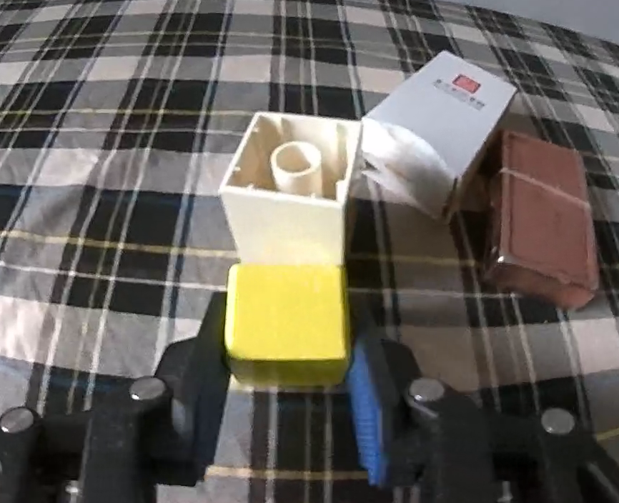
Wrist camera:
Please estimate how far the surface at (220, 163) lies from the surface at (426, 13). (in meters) 0.194 m.
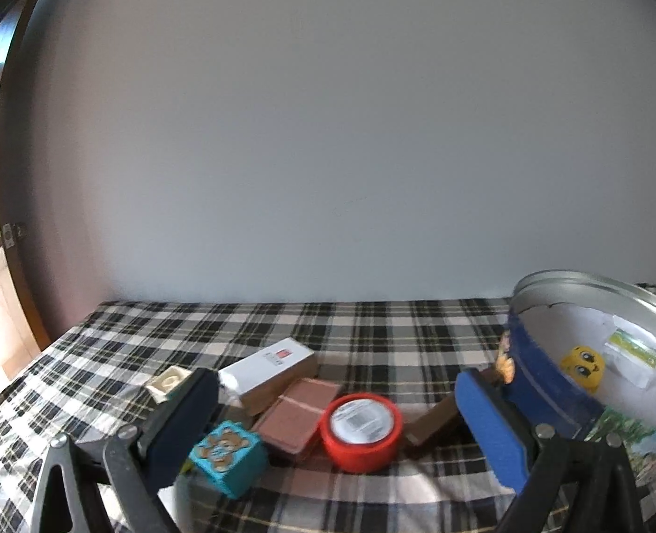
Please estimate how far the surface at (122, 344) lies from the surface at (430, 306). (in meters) 0.426 m.
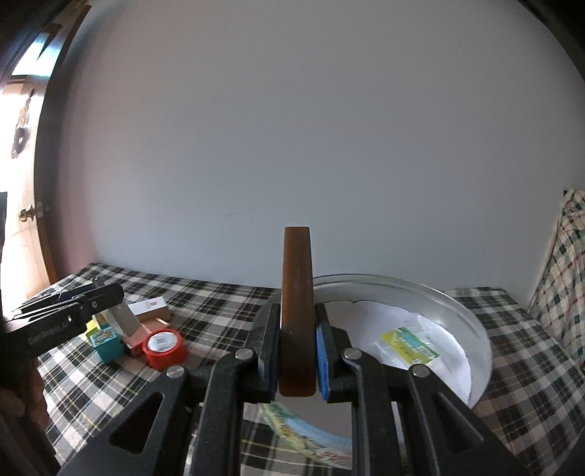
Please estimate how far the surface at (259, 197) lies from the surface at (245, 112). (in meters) 0.163 m.
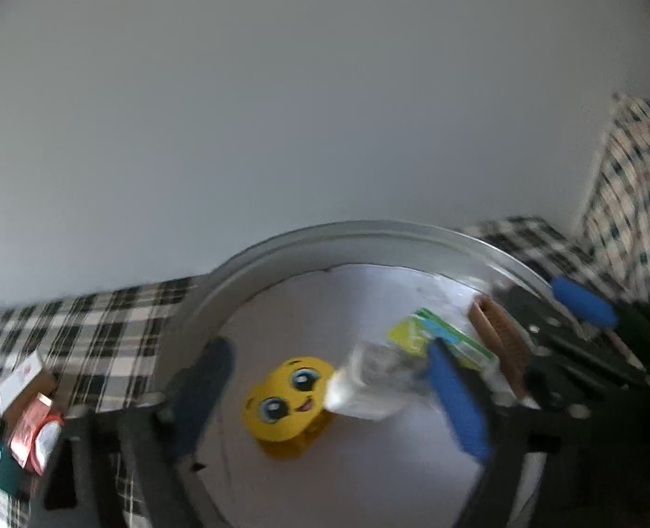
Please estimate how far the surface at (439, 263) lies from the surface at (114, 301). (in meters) 0.367 m.
